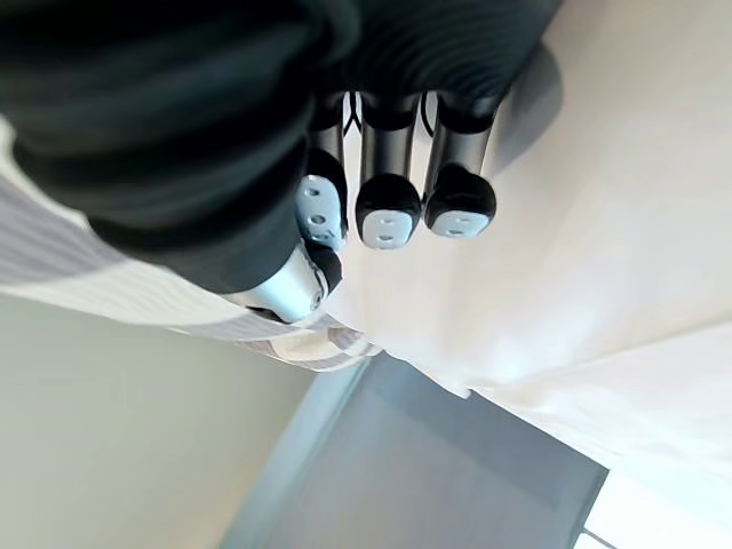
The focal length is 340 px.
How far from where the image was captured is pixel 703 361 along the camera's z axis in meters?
0.200

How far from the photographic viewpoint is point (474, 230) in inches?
4.35

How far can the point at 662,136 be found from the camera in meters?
0.128

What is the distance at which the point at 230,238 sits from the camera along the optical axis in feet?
0.230

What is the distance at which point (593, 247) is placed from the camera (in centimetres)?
17.5

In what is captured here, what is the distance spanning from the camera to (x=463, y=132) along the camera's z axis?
0.098 meters

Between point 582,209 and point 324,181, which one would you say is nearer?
point 324,181

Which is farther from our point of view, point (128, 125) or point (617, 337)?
point (617, 337)

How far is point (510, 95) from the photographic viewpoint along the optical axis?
0.469ft

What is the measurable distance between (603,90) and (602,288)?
108 mm

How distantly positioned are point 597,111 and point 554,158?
24mm

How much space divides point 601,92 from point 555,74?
0.018 m

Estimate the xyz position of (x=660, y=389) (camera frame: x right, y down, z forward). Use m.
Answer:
(0.208, 0.070, 0.235)

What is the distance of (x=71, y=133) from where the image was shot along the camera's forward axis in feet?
0.159

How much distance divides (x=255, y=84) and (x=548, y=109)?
13.6cm

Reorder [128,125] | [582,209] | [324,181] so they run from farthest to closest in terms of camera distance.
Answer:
[582,209], [324,181], [128,125]

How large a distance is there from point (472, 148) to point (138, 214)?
88 mm

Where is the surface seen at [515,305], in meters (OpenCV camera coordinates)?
(0.106, 0.012, 0.232)

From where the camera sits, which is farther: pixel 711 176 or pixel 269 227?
pixel 711 176

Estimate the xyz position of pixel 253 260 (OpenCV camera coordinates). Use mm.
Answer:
(-24, -7, 81)

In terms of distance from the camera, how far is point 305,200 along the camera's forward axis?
0.368 ft

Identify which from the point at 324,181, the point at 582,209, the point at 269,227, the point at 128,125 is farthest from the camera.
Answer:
the point at 582,209

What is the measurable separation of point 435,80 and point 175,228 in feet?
0.211
